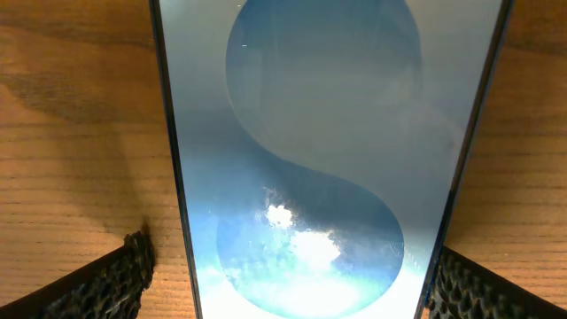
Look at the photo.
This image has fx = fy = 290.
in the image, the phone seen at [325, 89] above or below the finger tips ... above
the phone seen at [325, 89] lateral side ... right
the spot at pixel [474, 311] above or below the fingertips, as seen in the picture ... below
